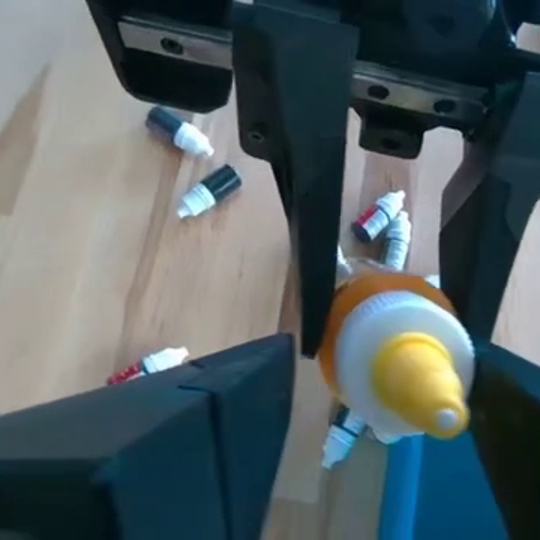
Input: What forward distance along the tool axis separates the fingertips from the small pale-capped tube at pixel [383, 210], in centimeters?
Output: 24.5 centimeters.
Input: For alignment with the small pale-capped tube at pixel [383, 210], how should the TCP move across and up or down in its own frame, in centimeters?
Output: Right by 2.1 centimeters, then down by 2.7 centimeters.
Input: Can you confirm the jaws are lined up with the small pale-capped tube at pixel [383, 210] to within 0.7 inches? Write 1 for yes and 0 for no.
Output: 0
